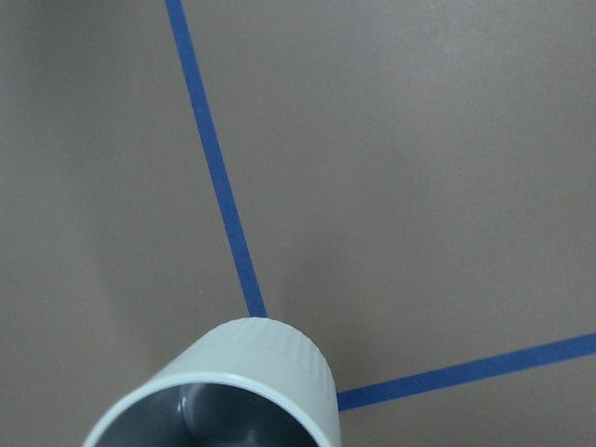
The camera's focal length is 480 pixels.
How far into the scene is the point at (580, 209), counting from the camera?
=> about 246 millimetres
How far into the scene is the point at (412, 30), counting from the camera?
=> about 268 millimetres
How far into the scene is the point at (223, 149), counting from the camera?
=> about 284 millimetres
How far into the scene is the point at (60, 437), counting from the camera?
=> about 292 millimetres
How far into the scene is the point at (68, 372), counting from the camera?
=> about 294 millimetres
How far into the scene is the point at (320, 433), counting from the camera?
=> about 126 millimetres
